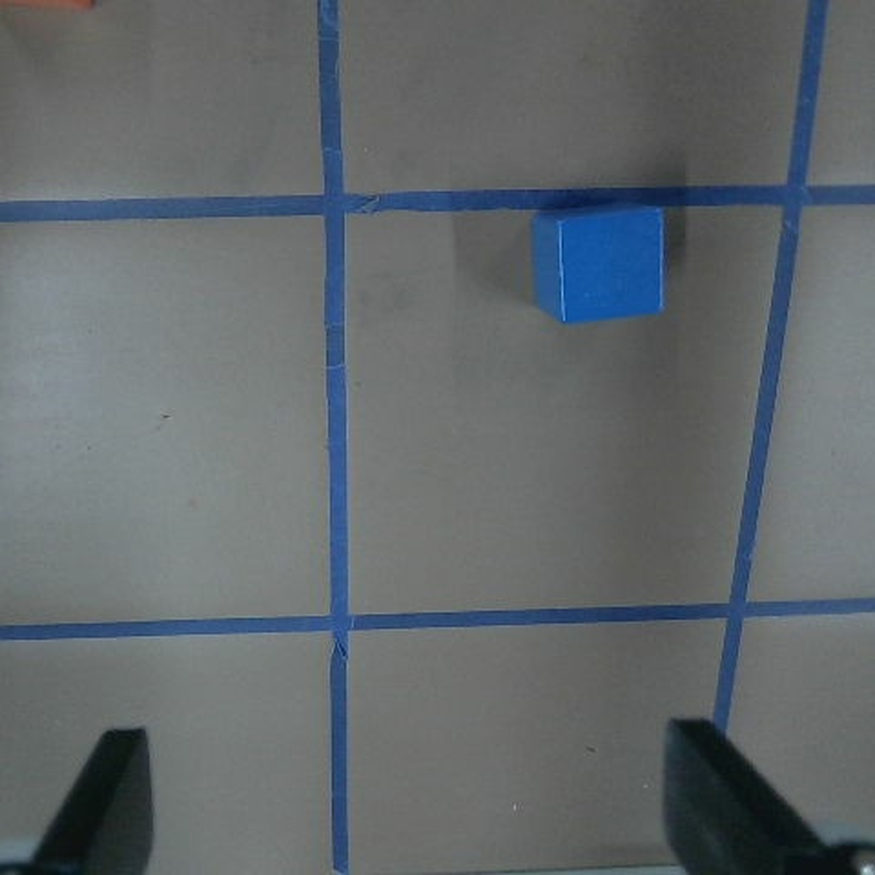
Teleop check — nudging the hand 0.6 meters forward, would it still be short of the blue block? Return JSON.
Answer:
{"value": false}
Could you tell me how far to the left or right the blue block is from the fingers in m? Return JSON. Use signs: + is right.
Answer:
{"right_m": 0.108}
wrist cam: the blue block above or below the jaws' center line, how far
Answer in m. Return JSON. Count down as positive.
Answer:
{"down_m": -0.116}
